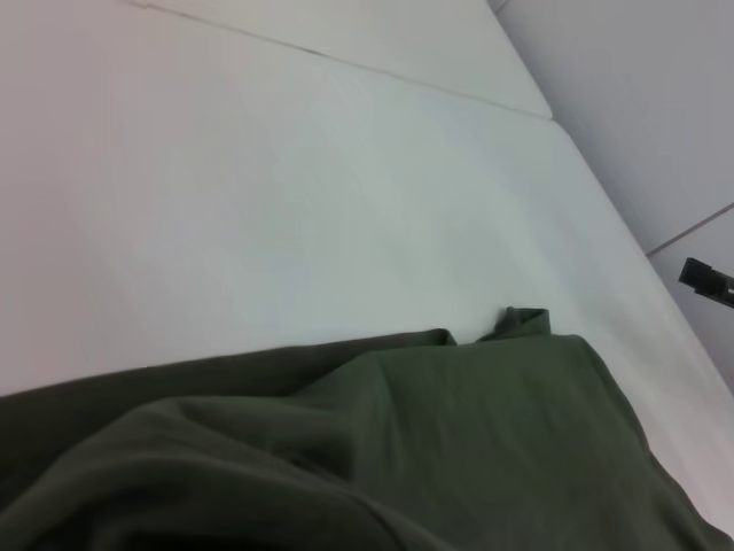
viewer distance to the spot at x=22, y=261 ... 10.7 in
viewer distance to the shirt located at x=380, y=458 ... 12.7 in
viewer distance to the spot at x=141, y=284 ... 12.0 in
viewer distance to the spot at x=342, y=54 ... 22.2 in
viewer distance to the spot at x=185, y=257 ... 13.0 in
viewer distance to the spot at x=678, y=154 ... 34.5 in
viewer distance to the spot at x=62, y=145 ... 12.4 in
